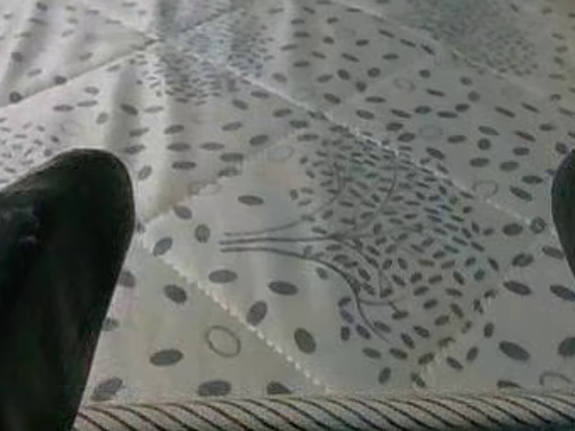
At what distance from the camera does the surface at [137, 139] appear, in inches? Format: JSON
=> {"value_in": 10.7}
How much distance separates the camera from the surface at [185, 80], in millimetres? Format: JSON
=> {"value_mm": 308}
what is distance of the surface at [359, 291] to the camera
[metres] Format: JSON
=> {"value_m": 0.217}
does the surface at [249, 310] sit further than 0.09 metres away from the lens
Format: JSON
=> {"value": true}
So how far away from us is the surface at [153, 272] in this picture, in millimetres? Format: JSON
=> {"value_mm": 221}
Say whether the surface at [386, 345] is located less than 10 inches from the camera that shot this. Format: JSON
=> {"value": true}
